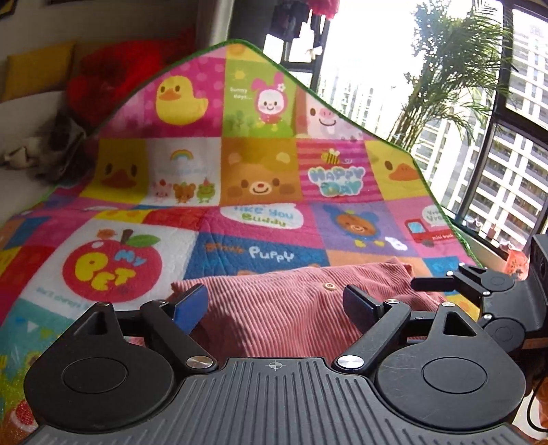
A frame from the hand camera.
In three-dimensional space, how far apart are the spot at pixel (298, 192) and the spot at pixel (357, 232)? 193 mm
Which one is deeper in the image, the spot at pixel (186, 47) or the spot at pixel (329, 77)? the spot at pixel (329, 77)
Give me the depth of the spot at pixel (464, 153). 1598 mm
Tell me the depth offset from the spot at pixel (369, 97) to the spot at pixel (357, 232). -1789 mm
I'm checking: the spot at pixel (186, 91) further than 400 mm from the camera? yes
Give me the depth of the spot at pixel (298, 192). 606 mm
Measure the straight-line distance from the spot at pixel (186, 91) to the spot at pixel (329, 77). 2581 mm
